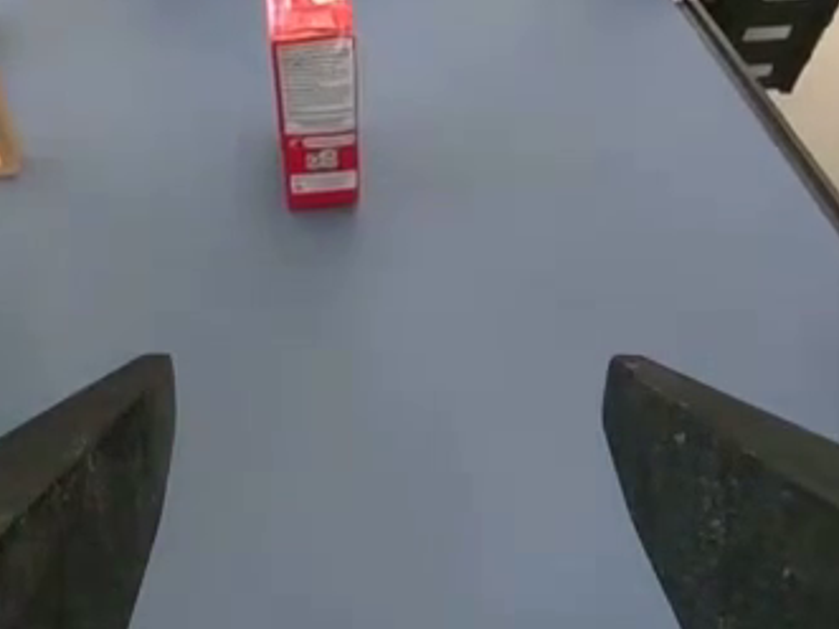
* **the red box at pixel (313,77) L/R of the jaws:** Left
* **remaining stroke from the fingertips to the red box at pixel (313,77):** 305 mm
